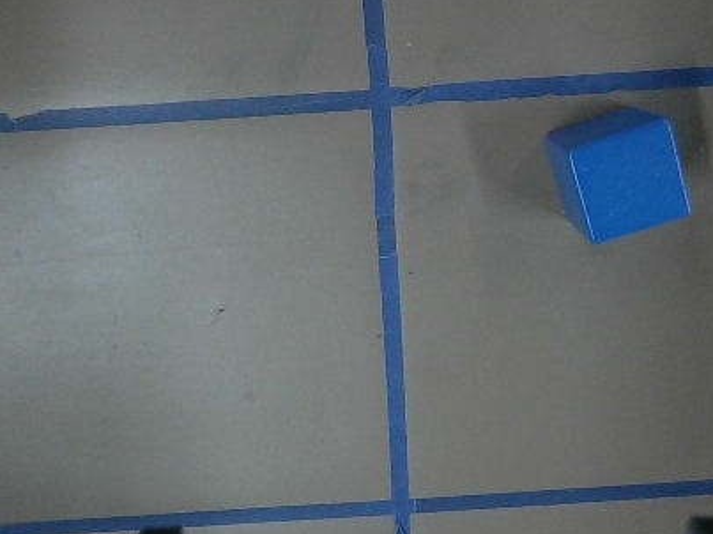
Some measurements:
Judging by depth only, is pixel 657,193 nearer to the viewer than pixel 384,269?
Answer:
yes
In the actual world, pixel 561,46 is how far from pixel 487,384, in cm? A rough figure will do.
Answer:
19 cm
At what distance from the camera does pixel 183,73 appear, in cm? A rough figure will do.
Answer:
41 cm
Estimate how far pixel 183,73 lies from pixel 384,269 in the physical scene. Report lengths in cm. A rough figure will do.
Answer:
15 cm
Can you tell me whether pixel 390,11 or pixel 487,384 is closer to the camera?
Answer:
pixel 390,11
